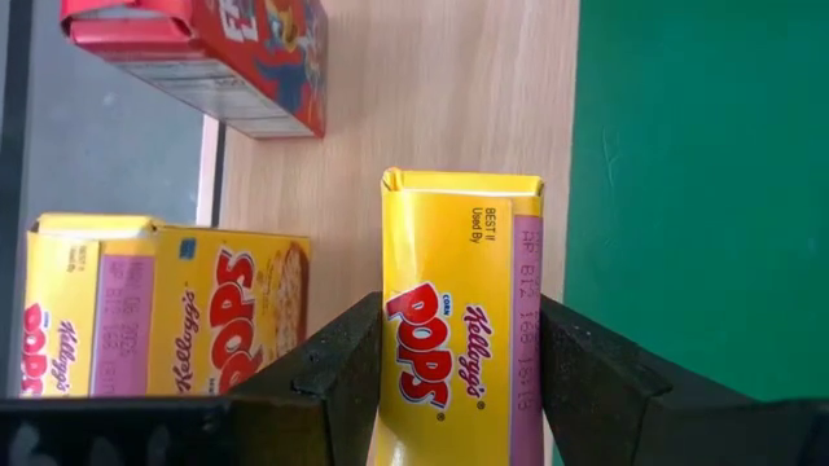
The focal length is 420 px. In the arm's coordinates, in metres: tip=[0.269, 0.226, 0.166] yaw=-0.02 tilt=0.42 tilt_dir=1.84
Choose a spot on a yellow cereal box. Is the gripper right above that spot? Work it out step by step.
Yellow cereal box: at (461, 218)
Going straight down, the gripper lands at: (456, 309)
Error right in the picture ≈ 0.003 m
Error up in the picture ≈ 0.021 m
Picture right, in the arm's axes = (cos(yaw), sin(yaw)) = (cos(-0.02), sin(-0.02)) = (1.000, -0.020)
Picture up, in the arm's axes = (-sin(yaw), cos(yaw)) = (0.020, 1.000)
Move = error right · picture right + error up · picture up = 0.003 · (1.000, -0.020) + 0.021 · (0.020, 1.000) = (0.003, 0.021) m
Goal = tip + move = (0.269, 0.226) + (0.003, 0.021) = (0.272, 0.247) m
Distance to move = √(0.003² + 0.021²) = 0.021 m
Lined up (within 0.02 m)? 0.021 ≥ 0.02, so no
